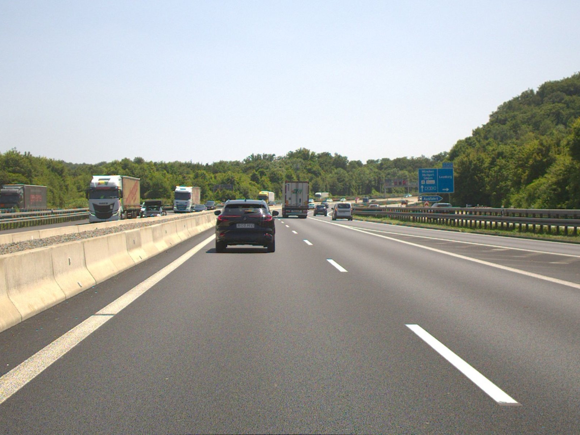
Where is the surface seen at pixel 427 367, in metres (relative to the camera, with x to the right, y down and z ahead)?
(1.26, 1.37, 11.43)

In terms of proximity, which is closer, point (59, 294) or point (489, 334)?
point (489, 334)

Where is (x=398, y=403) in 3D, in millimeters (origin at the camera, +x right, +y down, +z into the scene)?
(824, 1400, 9417)

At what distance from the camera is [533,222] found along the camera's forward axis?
64.6m

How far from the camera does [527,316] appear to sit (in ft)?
53.7

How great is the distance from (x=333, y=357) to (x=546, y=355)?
2.19 meters

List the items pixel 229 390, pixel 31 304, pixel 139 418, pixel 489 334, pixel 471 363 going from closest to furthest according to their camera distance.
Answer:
pixel 139 418 < pixel 229 390 < pixel 471 363 < pixel 489 334 < pixel 31 304

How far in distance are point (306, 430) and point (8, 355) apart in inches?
180

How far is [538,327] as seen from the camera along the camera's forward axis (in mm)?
15155

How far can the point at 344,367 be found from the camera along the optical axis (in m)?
11.3

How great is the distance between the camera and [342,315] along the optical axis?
16325 mm

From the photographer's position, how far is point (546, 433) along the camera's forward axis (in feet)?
26.8

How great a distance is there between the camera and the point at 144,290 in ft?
67.5

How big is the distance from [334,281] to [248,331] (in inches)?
359

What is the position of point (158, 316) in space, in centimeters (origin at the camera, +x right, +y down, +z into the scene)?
(-170, 126, 1599)

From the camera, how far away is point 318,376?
425 inches

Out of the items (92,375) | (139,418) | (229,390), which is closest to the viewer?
(139,418)

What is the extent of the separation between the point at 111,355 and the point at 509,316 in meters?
6.41

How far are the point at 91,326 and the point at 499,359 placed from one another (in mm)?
5295

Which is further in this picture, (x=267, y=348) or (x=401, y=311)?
(x=401, y=311)

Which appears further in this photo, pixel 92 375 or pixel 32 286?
pixel 32 286

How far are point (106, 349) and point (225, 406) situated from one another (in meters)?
3.86

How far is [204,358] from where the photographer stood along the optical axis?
11.8 m
